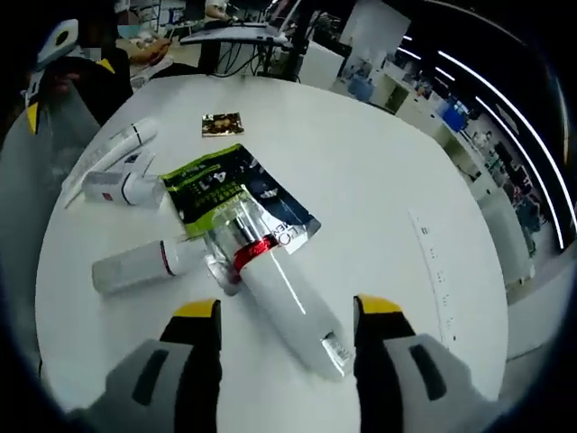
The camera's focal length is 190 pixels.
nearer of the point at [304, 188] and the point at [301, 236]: The point at [301, 236]
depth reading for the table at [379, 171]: 12 inches
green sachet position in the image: [221, 189]
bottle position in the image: [135, 262]
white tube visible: True
